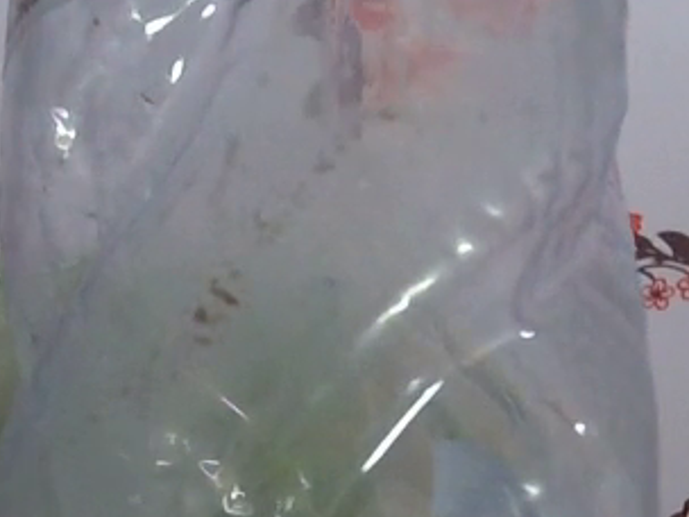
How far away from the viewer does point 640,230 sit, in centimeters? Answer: It's about 49.6 centimeters away.
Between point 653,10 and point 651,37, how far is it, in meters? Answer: Roughly 0.013 meters.
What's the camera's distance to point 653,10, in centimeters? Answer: It's about 43.9 centimeters away.
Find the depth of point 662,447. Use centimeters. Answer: 57.1 centimeters.
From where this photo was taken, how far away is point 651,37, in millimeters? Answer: Maybe 445 millimeters.
